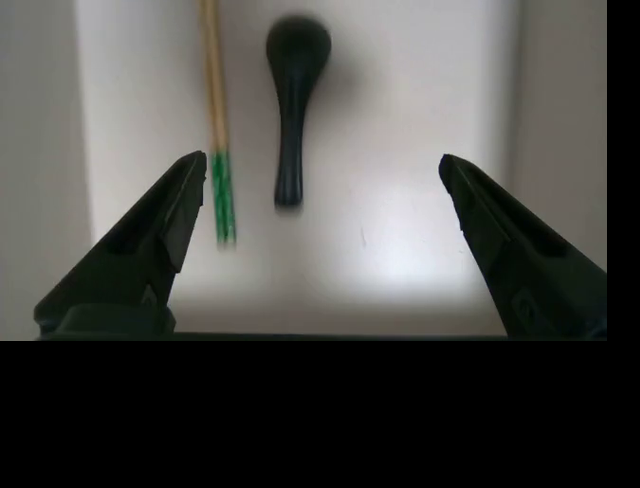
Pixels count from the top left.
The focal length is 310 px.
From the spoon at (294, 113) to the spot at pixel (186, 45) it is 10.0 centimetres.
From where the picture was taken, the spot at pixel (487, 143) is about 24.5 centimetres away.
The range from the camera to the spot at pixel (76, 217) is 22.3 centimetres.
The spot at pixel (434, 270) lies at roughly 25.3 centimetres from the camera.
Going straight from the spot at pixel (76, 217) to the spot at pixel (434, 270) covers 27.8 centimetres.
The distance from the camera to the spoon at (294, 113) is 23.1 centimetres.
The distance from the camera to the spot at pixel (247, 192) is 24.7 centimetres.
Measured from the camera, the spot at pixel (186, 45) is 23.9 centimetres away.
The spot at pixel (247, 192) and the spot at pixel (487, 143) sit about 19.4 centimetres from each other.
